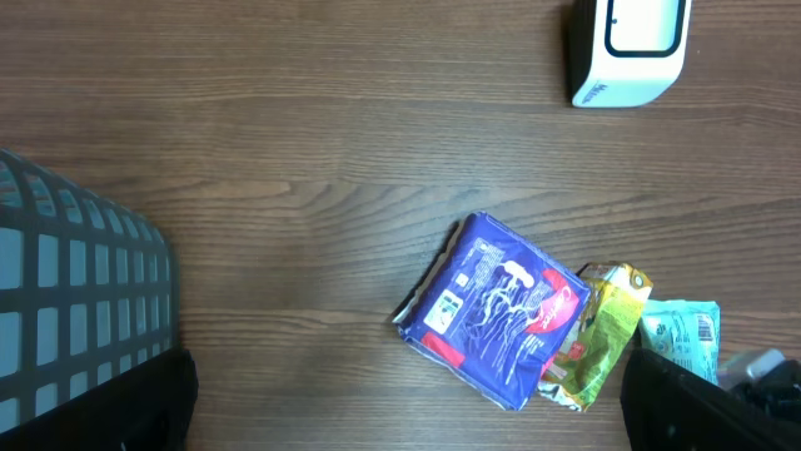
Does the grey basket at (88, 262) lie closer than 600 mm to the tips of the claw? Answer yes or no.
yes
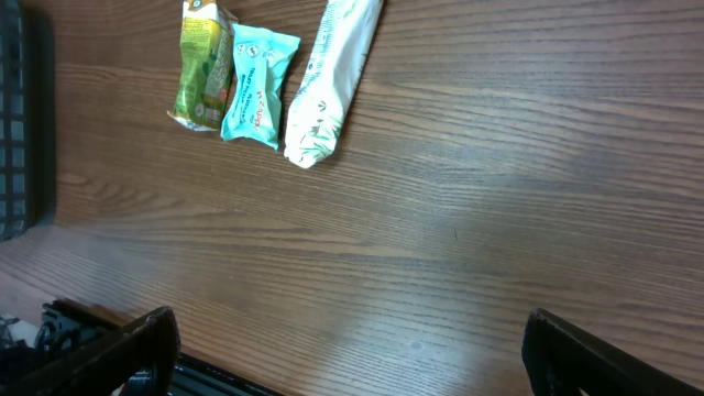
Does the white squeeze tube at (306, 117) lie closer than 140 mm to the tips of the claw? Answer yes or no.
no
